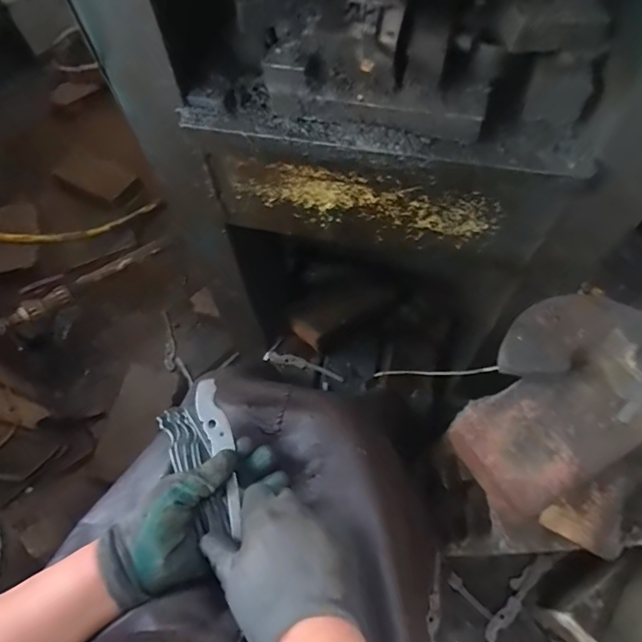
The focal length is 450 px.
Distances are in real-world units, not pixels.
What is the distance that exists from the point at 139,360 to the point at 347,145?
0.82 m

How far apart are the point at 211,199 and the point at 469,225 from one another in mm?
326

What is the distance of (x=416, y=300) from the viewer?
1085mm

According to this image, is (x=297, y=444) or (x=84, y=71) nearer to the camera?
(x=297, y=444)

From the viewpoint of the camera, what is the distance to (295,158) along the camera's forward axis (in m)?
0.50

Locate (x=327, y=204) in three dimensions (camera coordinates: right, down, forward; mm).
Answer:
(8, -143, 557)

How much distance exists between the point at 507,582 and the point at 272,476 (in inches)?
24.38

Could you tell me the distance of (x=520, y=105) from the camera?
0.45 metres

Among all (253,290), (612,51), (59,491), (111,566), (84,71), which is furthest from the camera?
(84,71)

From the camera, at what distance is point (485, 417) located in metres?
0.49

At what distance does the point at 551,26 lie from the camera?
401 mm

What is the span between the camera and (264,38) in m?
0.46

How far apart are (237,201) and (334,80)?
0.692 ft

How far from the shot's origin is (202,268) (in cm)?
113.1

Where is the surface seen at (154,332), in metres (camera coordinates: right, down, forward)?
(-0.404, 0.028, 1.103)

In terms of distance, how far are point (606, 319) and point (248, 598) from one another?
45.2 centimetres

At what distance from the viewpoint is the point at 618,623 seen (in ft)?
1.99

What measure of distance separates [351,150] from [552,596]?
0.80 metres

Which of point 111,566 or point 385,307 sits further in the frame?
point 385,307

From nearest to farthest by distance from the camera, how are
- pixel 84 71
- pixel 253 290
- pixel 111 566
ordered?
pixel 111 566 < pixel 253 290 < pixel 84 71

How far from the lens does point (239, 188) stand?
1.883ft

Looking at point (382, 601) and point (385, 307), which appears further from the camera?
point (385, 307)

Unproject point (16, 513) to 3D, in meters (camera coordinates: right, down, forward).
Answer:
(-0.610, 0.387, 0.910)
